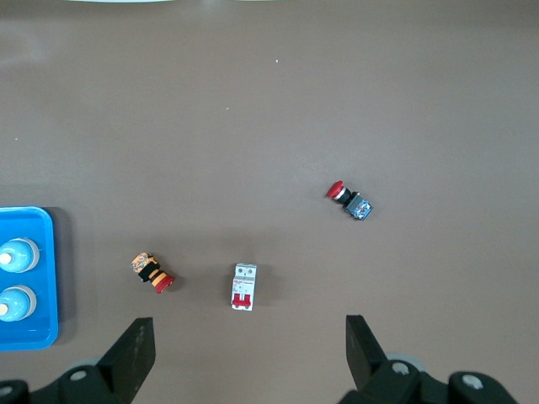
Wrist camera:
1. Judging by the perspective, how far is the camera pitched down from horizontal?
Roughly 89°.
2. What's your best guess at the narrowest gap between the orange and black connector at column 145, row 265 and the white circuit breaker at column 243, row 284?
Roughly 11.4 centimetres.
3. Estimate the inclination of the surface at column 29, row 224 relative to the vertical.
Roughly 88°.
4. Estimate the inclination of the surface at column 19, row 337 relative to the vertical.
Roughly 33°.
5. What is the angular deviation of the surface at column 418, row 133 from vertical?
Roughly 90°.
